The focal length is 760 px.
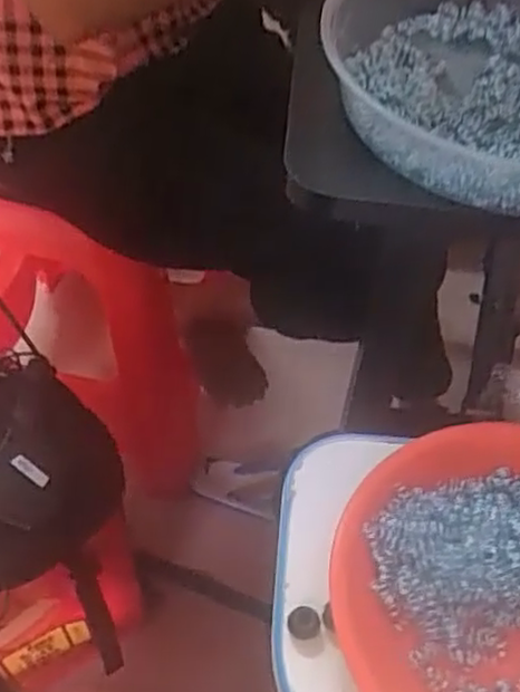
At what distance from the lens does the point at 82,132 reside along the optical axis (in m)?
0.709

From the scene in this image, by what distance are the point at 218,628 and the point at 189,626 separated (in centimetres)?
3.8

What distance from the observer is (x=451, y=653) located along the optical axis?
345 mm

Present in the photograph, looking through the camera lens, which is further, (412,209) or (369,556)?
(412,209)

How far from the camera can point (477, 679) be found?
33.8cm

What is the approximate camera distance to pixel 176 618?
0.959 metres

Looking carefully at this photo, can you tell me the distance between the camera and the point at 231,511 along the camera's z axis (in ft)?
3.599

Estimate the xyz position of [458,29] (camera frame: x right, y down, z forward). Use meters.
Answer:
(0.132, -0.207, 0.531)

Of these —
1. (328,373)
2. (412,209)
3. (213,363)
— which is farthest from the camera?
(328,373)

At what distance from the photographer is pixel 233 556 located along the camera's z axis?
1.057 m

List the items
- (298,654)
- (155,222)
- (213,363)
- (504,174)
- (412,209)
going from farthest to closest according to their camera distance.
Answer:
1. (213,363)
2. (155,222)
3. (412,209)
4. (504,174)
5. (298,654)

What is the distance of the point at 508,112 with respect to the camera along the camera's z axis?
0.469 meters

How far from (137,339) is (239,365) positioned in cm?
13.4

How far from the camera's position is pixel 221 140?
0.680 m

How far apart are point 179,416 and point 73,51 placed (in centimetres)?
49.1

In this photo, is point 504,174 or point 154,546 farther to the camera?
point 154,546

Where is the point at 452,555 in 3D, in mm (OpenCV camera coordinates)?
(94, 102, 356)

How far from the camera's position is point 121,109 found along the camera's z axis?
27.74 inches

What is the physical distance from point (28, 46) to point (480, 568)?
1.843ft

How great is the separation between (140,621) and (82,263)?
1.476 feet

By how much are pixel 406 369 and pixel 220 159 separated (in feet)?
1.058

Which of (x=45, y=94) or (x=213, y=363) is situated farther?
(x=213, y=363)

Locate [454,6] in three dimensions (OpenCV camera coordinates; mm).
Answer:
(129, -221, 532)
